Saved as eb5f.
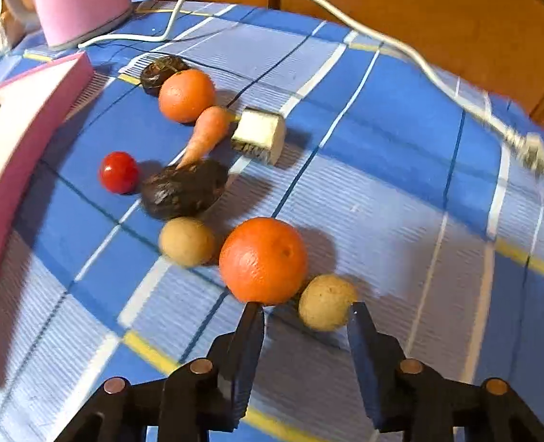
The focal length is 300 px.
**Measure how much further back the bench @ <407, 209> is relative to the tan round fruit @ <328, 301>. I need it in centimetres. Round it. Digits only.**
5

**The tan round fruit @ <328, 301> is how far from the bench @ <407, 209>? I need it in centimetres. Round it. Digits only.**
9

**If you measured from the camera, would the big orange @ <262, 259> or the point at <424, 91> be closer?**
big orange @ <262, 259>

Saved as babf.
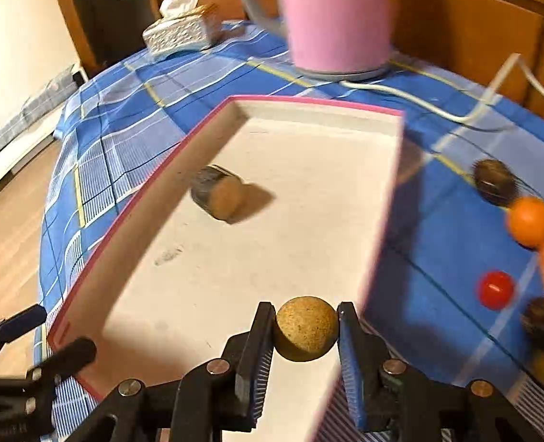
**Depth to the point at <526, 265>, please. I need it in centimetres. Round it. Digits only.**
16

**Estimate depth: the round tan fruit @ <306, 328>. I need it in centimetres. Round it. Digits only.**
10

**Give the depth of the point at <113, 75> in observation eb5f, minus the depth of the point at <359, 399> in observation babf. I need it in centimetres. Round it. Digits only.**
17

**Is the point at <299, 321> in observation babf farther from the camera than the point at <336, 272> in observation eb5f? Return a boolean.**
false

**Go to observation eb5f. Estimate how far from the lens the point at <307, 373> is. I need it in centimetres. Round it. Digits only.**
12

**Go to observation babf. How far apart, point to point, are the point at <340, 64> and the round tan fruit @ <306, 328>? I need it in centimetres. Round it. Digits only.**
34

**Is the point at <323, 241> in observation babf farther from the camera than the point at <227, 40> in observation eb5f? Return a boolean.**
false

